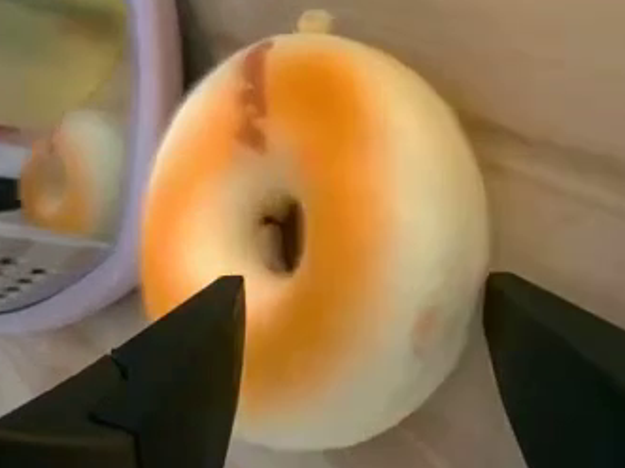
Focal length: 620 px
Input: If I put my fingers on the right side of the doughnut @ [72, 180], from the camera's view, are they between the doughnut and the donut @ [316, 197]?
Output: yes
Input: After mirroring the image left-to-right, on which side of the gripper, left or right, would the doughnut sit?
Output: right
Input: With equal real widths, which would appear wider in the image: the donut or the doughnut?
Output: the donut
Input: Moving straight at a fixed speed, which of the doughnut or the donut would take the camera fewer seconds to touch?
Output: the donut
